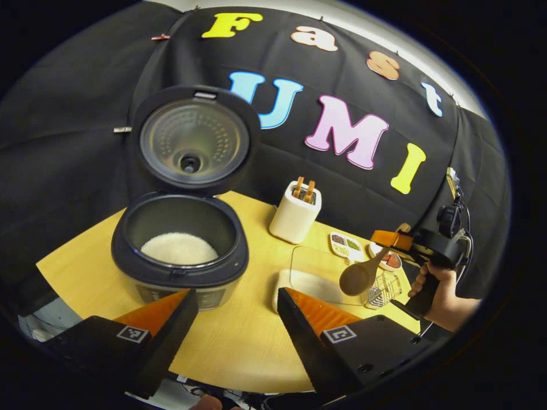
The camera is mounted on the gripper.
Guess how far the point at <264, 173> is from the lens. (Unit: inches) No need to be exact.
32
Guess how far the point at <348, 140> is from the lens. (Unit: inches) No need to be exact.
29
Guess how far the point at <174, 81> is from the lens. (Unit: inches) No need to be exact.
23
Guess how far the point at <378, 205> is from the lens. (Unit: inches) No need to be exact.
33
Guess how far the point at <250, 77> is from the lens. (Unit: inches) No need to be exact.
24
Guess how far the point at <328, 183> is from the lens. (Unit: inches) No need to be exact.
32
